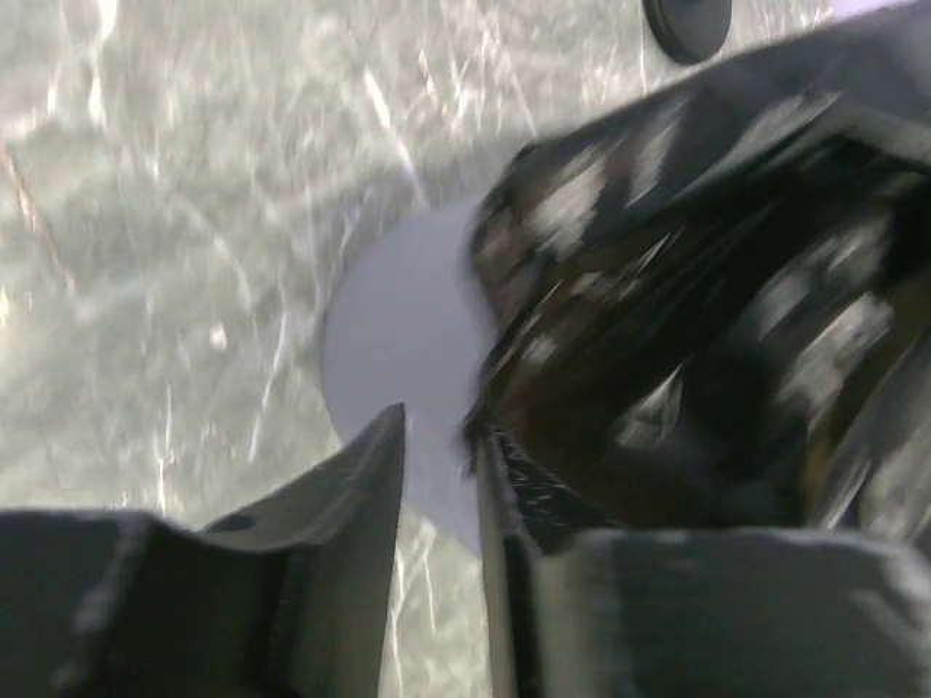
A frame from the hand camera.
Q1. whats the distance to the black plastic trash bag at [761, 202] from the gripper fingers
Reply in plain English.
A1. It's 8.8 centimetres.

